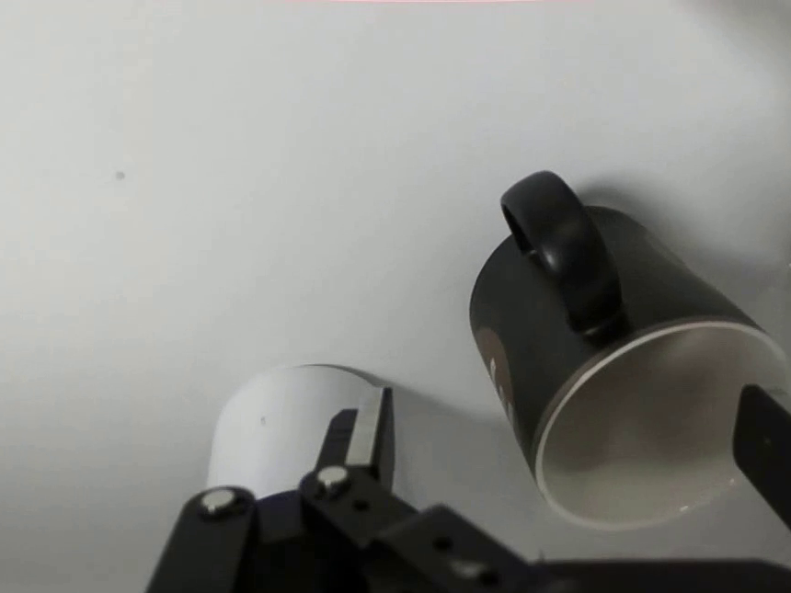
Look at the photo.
**Question:** If a person described the white mug located at (x=272, y=432) as being to the left of the black mug located at (x=585, y=359) here, did they get it right? Return JSON.
**Answer:** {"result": "yes"}

**Question:** Horizontally in the camera view, the space between the black mug located at (x=585, y=359) and the white mug located at (x=272, y=432) lies on which side of the white mug located at (x=272, y=432), left or right? Return JSON.
**Answer:** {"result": "right"}

